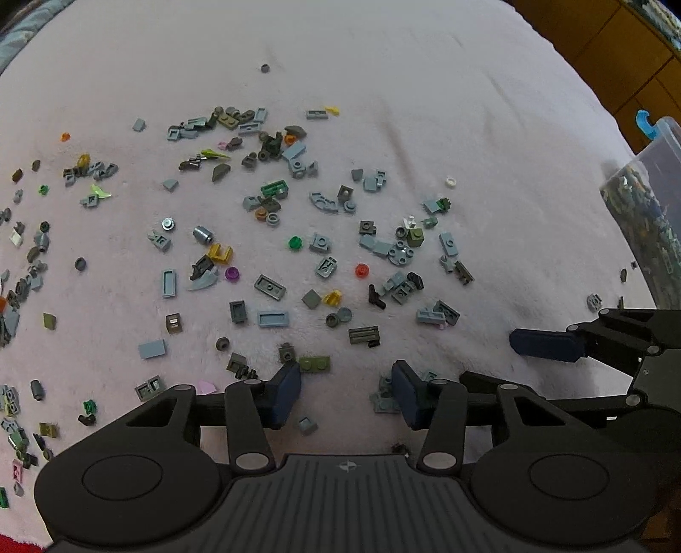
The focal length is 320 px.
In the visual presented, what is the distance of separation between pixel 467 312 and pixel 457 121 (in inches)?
7.52

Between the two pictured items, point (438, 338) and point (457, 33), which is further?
point (457, 33)

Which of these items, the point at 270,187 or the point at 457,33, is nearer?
the point at 270,187

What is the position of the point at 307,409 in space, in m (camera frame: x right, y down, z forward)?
(-0.022, 0.063, 0.160)

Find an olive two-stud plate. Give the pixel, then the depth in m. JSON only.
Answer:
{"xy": [315, 364], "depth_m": 0.166}

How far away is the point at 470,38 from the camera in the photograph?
36.7 cm

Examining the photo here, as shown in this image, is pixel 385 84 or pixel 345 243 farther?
pixel 385 84

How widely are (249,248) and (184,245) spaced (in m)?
0.041

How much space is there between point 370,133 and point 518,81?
32.1 centimetres

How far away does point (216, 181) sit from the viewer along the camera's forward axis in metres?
0.189

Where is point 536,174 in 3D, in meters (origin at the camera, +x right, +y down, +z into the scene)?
(0.192, -0.119, 0.267)

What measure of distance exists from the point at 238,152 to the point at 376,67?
180mm

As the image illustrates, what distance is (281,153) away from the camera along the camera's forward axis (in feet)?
0.678

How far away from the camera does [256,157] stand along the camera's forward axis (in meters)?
0.198

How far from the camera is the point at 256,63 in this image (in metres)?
0.235

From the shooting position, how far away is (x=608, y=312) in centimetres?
15.4

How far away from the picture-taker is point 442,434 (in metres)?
0.071

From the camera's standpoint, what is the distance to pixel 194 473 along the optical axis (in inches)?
2.06

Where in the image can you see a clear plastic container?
(651, 221)
